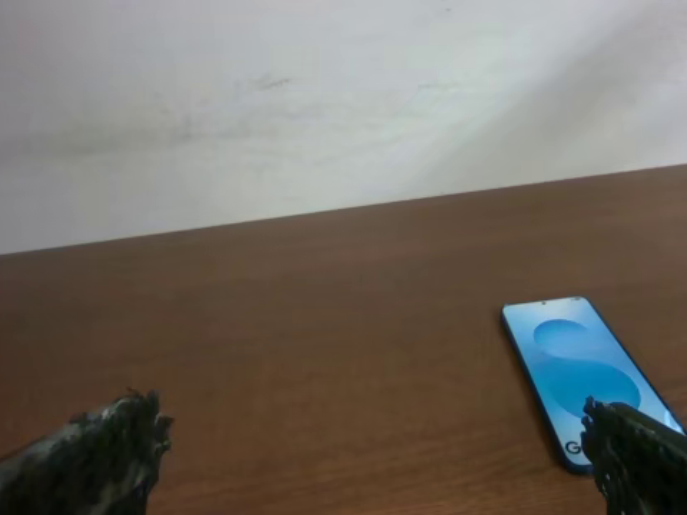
The z-distance from the camera to the point at (576, 316) is 36.0 centimetres.
In camera coordinates, the point at (475, 163) has a depth of 60.8 centimetres.
The point at (354, 113) appears at a camera distance of 57.4 centimetres.
The distance separating the point at (354, 113) and the point at (475, 163) is roughly 17.4 centimetres.
The direct distance between the point at (644, 79) and the point at (331, 223) works out to 44.3 centimetres.
The extra depth of the point at (644, 79) over the point at (73, 386) is 16.8 centimetres.
The distance between the camera and the point at (477, 97) comes out to 56.8 centimetres.
